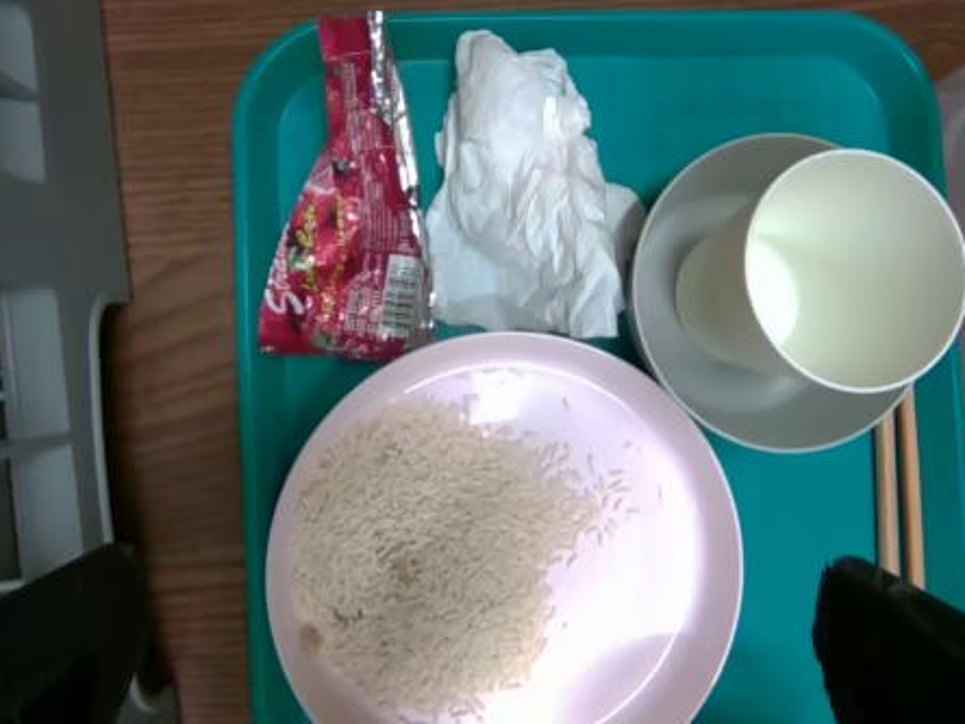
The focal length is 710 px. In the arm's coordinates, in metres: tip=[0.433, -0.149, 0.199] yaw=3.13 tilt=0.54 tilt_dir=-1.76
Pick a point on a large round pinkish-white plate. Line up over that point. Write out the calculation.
Large round pinkish-white plate: pixel (657, 594)
Where the gripper would land: (430, 453)
Gap right in the picture: about 0.096 m
Gap up in the picture: about -0.059 m
Picture right, in the arm's axes = (cos(yaw), sin(yaw)) = (cos(3.13), sin(3.13)) = (-1.000, 0.012)
Picture up, in the arm's axes = (-sin(yaw), cos(yaw)) = (-0.012, -1.000)
Move = gap right * picture right + gap up * picture up = 0.096 * (-1.000, 0.012) + (-0.059) * (-0.012, -1.000) = (-0.095, 0.060) m
New position = tip + move = (0.433, -0.149) + (-0.095, 0.060) = (0.338, -0.089) m
Distance to move = sqrt((-0.095)^2 + 0.060^2) = 0.112 m
Lined up to begin with (within 0.02 m)? 0.112 >= 0.02, so no
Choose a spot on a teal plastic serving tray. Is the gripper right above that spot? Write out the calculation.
Teal plastic serving tray: pixel (270, 442)
Where the gripper would land: (430, 453)
Gap right in the picture: about -0.064 m
Gap up in the picture: about 0.003 m
Picture right, in the arm's axes = (cos(yaw), sin(yaw)) = (cos(3.13), sin(3.13)) = (-1.000, 0.012)
Picture up, in the arm's axes = (-sin(yaw), cos(yaw)) = (-0.012, -1.000)
Move = gap right * picture right + gap up * picture up = -0.064 * (-1.000, 0.012) + 0.003 * (-0.012, -1.000) = (0.064, -0.004) m
New position = tip + move = (0.433, -0.149) + (0.064, -0.004) = (0.497, -0.153) m
Distance to move = sqrt(0.064^2 + (-0.004)^2) = 0.064 m
Lined up (within 0.02 m)? 0.064 >= 0.02, so no
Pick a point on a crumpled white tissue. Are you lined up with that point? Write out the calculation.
Crumpled white tissue: pixel (516, 181)
Where the gripper would land: (430, 453)
Gap right in the picture: about 0.031 m
Gap up in the picture: about 0.106 m
Picture right, in the arm's axes = (cos(yaw), sin(yaw)) = (cos(3.13), sin(3.13)) = (-1.000, 0.012)
Picture up, in the arm's axes = (-sin(yaw), cos(yaw)) = (-0.012, -1.000)
Move = gap right * picture right + gap up * picture up = 0.031 * (-1.000, 0.012) + 0.106 * (-0.012, -1.000) = (-0.032, -0.106) m
New position = tip + move = (0.433, -0.149) + (-0.032, -0.106) = (0.401, -0.255) m
Distance to move = sqrt((-0.032)^2 + (-0.106)^2) = 0.111 m
Lined up (within 0.02 m)? 0.111 >= 0.02, so no
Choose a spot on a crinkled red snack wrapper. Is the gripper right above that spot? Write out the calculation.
Crinkled red snack wrapper: pixel (342, 214)
Where the gripper would land: (430, 453)
Gap right in the picture: about -0.038 m
Gap up in the picture: about 0.096 m
Picture right, in the arm's axes = (cos(yaw), sin(yaw)) = (cos(3.13), sin(3.13)) = (-1.000, 0.012)
Picture up, in the arm's axes = (-sin(yaw), cos(yaw)) = (-0.012, -1.000)
Move = gap right * picture right + gap up * picture up = -0.038 * (-1.000, 0.012) + 0.096 * (-0.012, -1.000) = (0.037, -0.096) m
New position = tip + move = (0.433, -0.149) + (0.037, -0.096) = (0.470, -0.245) m
Distance to move = sqrt(0.037^2 + (-0.096)^2) = 0.103 m
Lined up (within 0.02 m)? 0.103 >= 0.02, so no
